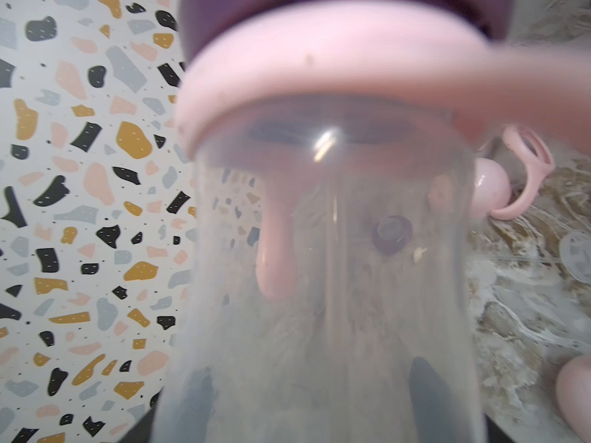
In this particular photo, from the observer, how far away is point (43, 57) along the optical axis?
0.428 meters

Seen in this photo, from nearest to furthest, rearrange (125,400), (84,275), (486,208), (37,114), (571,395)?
(571,395), (486,208), (37,114), (84,275), (125,400)

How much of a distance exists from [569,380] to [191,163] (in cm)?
64.5

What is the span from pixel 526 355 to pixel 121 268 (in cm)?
64.9

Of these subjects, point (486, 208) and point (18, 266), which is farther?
point (18, 266)

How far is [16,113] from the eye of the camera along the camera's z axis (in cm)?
41.7

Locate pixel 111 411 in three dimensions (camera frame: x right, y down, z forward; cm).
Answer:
(-39.8, 38.6, 53.8)

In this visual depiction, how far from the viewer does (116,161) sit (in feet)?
1.626

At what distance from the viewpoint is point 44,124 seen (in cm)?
43.5

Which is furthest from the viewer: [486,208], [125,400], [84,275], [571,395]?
[125,400]

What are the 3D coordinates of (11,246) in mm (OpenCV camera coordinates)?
(-469, 38, 427)

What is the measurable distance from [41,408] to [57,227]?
0.325 meters

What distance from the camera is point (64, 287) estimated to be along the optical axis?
0.472m

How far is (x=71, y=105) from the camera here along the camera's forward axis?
451mm

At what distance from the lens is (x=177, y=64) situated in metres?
0.535

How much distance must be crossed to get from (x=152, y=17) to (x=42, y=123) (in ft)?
0.881

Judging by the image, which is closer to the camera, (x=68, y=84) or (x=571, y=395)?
(x=571, y=395)

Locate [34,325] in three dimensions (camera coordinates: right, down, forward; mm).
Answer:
(-465, 174, 453)

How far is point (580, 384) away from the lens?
7.02 inches

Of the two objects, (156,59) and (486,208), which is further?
(156,59)

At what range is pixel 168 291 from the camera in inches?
22.77

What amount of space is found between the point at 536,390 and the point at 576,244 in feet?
0.469

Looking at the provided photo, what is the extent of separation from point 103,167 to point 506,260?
25.73 inches
